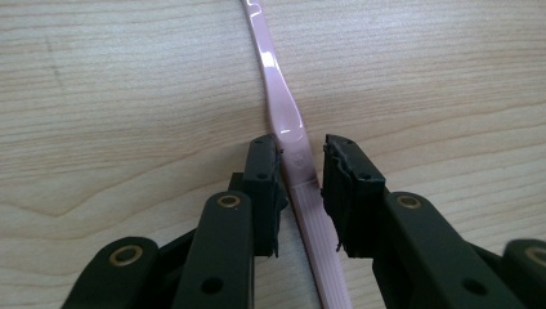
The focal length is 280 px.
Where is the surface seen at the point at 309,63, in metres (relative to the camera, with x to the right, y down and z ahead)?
(0.014, -0.036, 0.109)

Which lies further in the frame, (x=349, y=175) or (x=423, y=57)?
(x=423, y=57)

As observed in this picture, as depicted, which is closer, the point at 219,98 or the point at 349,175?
the point at 349,175

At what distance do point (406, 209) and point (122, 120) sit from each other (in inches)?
3.89

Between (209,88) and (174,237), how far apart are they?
0.061 meters

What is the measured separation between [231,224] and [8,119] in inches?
3.77

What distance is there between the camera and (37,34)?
9.6 centimetres

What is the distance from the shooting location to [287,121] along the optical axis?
10.9cm

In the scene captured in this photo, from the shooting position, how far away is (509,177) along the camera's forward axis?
0.422 ft

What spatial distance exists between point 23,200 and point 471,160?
18.4 cm

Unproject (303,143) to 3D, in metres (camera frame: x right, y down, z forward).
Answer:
(0.010, -0.004, 0.096)

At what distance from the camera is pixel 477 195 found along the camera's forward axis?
0.420 feet

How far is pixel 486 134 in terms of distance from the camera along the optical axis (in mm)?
124

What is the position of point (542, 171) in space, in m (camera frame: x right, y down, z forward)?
(0.127, 0.008, 0.130)

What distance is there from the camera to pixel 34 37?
0.314 feet

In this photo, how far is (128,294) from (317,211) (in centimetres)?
6.4

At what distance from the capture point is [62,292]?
0.110m

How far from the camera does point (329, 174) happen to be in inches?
3.60

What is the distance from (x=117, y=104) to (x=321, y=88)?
77 mm

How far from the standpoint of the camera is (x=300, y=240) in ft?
0.352

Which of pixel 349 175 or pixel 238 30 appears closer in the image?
pixel 349 175
